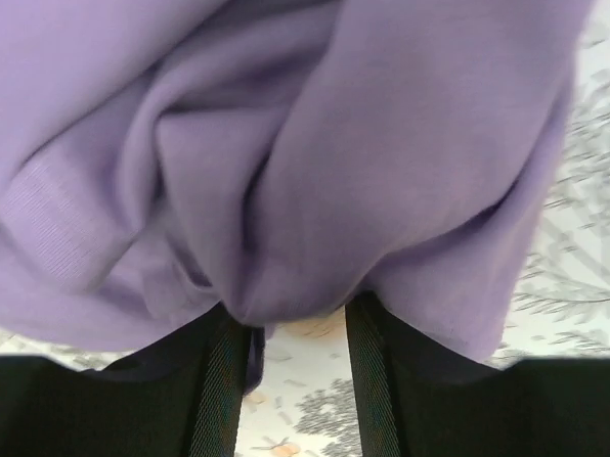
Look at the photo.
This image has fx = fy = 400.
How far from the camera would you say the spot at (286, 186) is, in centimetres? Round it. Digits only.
10
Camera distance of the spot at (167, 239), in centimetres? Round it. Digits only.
12
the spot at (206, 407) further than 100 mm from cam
no
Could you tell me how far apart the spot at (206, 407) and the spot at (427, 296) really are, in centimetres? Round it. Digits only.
7
